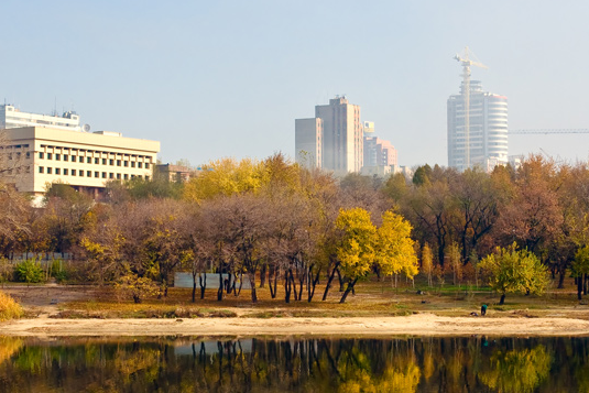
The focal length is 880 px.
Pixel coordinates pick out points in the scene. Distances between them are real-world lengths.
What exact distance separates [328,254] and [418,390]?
98.9 feet

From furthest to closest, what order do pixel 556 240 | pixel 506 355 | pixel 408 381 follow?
pixel 556 240
pixel 506 355
pixel 408 381

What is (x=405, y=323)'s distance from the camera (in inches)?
2342

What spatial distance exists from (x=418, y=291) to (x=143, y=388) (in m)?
42.6

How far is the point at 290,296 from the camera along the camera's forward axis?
241 ft

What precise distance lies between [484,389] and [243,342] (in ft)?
62.7

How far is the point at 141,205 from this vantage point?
7849 centimetres

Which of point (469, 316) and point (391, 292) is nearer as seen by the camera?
point (469, 316)

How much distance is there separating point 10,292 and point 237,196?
1961cm

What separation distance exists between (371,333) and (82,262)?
109 ft

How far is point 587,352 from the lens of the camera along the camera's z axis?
4883 cm

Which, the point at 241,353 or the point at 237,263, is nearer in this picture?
the point at 241,353

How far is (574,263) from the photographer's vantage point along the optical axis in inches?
2784

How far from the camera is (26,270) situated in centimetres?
7739

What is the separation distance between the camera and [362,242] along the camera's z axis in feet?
218

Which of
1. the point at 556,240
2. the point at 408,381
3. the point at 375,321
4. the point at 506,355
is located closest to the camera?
the point at 408,381

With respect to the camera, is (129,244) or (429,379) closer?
(429,379)

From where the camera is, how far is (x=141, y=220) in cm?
6834

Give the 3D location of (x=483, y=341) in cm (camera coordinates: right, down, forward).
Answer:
(1157, 888, 5387)

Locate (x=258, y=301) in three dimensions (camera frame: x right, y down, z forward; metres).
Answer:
(-2.86, 8.24, 69.72)

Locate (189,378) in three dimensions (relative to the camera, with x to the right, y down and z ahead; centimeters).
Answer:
(-484, 841, 4109)

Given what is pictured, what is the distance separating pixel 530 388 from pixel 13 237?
50.7 meters

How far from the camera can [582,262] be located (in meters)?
68.8
